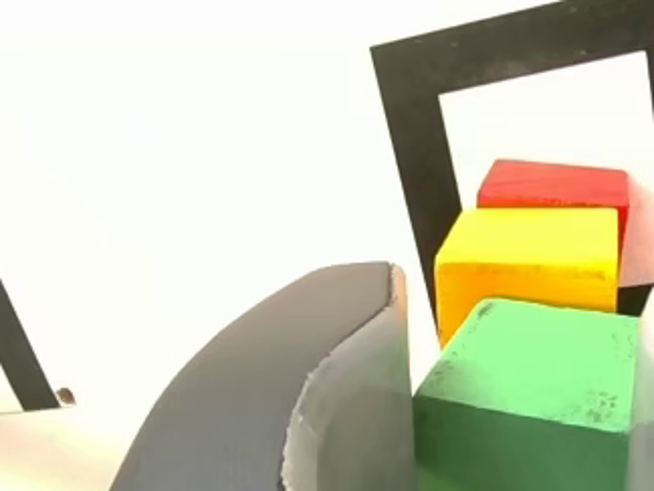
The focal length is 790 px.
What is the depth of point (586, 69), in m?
0.23
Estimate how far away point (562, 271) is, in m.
0.17
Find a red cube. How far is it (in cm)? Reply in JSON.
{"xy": [517, 182], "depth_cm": 22.0}
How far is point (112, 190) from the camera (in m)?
0.28
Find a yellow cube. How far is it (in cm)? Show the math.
Location: (554, 257)
Endpoints: (437, 278), (616, 268)
Size in the image = √((616 - 437)² + (278 - 268)²) = 179 px
Actual size ≈ 4.0 cm
Depth = focal length · actual size / size in the image = 790 · 4.0 / 179 = 17.7 cm
